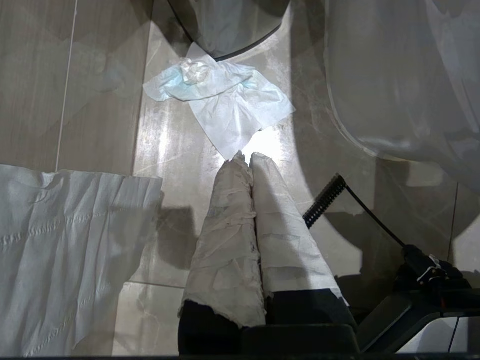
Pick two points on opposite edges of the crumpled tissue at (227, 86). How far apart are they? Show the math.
Real size ~ 13.9 cm
Endpoints: (198, 122), (245, 65)
Size in the image = sqrt((245 - 198)**2 + (122 - 65)**2) = 74 px
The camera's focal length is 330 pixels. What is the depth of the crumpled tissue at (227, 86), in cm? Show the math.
Distance = focal length * real size / size in the image = 330 * 13.9 / 74 = 62.0 cm
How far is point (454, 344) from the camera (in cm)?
35.5
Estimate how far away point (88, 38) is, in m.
0.381
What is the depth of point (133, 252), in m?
0.288
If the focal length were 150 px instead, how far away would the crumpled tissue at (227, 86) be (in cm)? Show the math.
Distance = focal length * real size / size in the image = 150 * 13.9 / 74 = 28.2 cm
